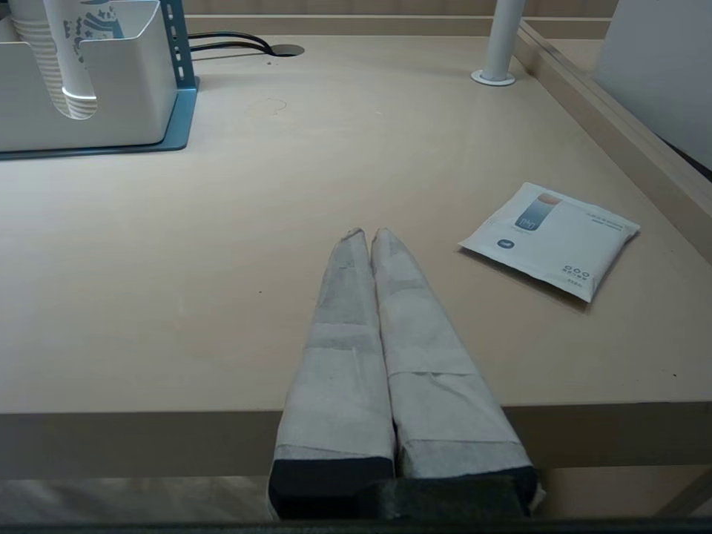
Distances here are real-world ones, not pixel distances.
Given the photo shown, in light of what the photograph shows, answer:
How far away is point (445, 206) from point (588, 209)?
4.67 inches

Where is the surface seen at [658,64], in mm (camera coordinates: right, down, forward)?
(307, -206, 517)

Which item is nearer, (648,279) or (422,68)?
(648,279)

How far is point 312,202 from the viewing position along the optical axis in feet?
1.391

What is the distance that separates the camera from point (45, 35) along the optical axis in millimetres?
431

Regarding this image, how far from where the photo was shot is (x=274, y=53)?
70.9cm

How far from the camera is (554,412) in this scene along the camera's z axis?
28.7cm

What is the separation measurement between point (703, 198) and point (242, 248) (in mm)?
371

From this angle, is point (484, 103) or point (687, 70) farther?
point (484, 103)

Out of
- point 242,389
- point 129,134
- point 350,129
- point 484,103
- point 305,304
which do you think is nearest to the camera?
point 242,389

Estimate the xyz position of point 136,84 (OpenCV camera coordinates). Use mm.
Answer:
(-202, -168, 441)

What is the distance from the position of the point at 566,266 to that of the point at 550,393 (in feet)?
0.363

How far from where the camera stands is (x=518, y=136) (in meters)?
0.535

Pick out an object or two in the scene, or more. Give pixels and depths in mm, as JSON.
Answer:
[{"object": "small white packet", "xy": [550, 239], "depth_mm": 389}, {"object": "worktop", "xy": [149, 297], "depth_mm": 330}]

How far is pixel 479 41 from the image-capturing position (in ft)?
2.546

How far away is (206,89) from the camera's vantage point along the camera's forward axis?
60.3 centimetres

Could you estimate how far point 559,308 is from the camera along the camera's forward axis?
34.1 centimetres

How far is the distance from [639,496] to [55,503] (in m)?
0.649
